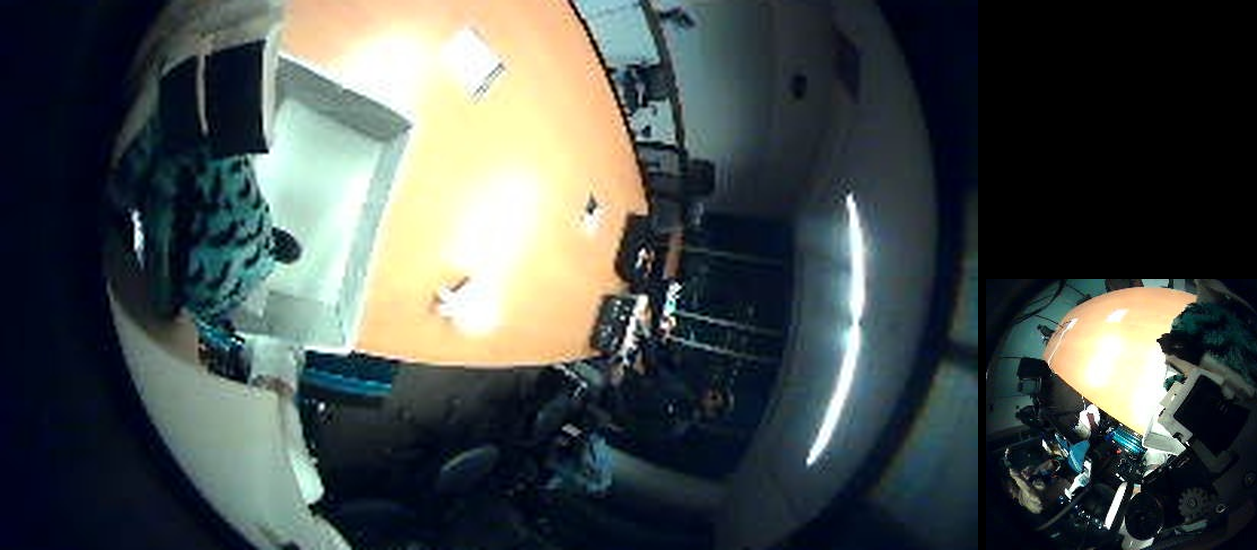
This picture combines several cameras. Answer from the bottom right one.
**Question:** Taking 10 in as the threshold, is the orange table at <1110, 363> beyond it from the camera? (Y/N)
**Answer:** Y

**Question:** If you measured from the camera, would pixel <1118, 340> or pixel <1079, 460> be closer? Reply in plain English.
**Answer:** That's pixel <1118, 340>.

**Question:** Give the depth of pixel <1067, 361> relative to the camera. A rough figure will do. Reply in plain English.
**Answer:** Approximately 27 in.

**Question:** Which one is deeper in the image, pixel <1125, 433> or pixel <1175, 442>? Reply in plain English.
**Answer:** Pixel <1125, 433> is more distant.

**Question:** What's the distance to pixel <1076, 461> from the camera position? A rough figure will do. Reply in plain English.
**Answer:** Pixel <1076, 461> sits about 22 in away.

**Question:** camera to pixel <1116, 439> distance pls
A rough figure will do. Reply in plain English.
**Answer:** Maybe 23 in.

